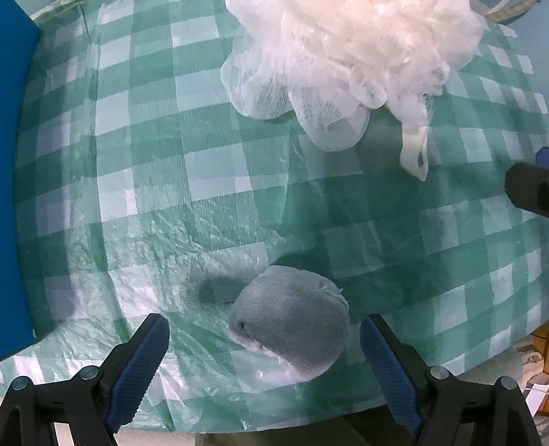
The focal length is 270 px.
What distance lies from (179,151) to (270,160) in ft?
0.18

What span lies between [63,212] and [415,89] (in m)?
0.22

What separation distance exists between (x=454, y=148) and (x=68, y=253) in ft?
0.94

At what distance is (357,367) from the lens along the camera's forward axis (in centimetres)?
15.3

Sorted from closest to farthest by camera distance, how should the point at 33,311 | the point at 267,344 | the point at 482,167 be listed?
the point at 267,344, the point at 33,311, the point at 482,167

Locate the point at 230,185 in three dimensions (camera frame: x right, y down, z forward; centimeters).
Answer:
(-2.5, -2.2, 15.4)

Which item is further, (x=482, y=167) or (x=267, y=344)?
(x=482, y=167)

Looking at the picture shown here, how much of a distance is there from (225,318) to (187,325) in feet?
0.08

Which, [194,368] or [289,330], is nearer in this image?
[289,330]

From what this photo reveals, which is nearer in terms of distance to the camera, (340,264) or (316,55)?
(316,55)

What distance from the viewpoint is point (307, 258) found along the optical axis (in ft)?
0.51

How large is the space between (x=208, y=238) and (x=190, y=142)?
0.06 meters

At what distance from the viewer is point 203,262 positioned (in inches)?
5.89

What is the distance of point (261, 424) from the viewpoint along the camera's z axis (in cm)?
14.3

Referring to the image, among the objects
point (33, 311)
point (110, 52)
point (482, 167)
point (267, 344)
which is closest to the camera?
point (267, 344)

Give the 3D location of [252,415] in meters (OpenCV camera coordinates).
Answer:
(-0.013, 0.123, 0.143)

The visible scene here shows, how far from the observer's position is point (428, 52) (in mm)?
94

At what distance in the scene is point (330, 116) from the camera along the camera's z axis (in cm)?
13.5

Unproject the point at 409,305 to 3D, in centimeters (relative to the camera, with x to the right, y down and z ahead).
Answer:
(9.0, 5.3, 15.9)

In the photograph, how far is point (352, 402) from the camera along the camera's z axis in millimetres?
150

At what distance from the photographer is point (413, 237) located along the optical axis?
0.16 metres

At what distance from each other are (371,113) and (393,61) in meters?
0.07

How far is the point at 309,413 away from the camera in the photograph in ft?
0.48
